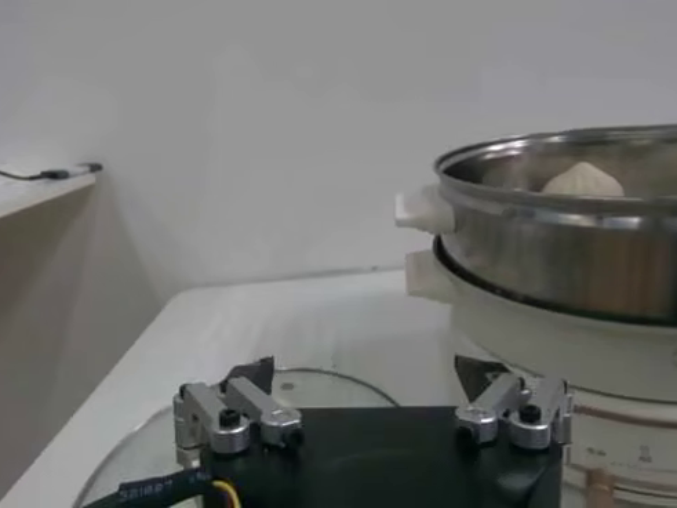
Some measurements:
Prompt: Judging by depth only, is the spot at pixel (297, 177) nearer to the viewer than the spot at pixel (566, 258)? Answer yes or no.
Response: no

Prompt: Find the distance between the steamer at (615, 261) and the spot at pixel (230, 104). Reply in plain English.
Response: Taking depth into account, the steamer at (615, 261) and the spot at pixel (230, 104) are 56.2 cm apart.

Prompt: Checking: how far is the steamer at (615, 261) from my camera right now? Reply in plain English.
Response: Looking through the camera, the steamer at (615, 261) is about 24.3 cm away.

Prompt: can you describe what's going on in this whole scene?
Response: a metal and white steamer pot stands on a white table on the right, with a pale bun-like thing in its top tier. a clear round lid lies on the table behind the gripper, and there's a white shelf with a black cable on the left. the wall behind is plain and pale.

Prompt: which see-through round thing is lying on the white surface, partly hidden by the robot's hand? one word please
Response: lid

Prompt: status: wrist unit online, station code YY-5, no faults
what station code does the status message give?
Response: the station code is YY-5.

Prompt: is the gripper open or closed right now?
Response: the gripper is open.

